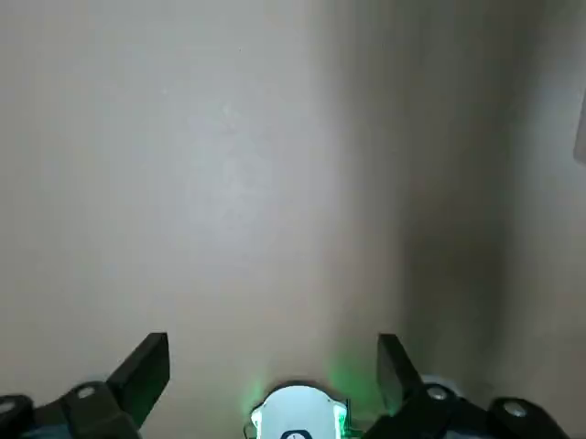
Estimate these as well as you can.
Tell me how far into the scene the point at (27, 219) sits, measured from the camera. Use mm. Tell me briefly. I'd say 547 mm.
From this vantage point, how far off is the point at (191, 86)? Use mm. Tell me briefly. Somewhere near 471 mm.
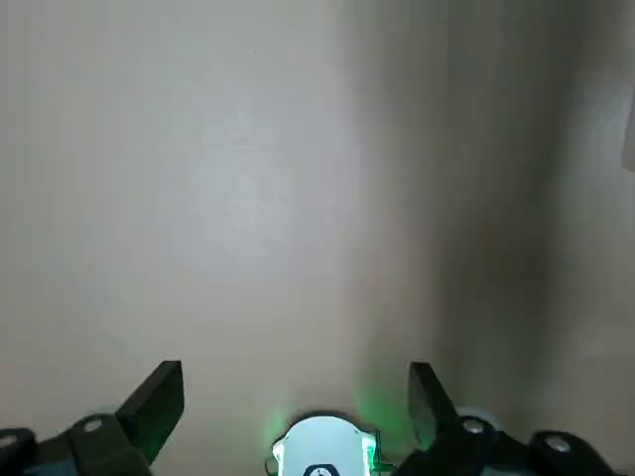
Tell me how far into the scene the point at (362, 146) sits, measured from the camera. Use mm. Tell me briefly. I'd say 493 mm.
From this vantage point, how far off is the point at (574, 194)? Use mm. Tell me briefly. Somewhere near 518 mm.
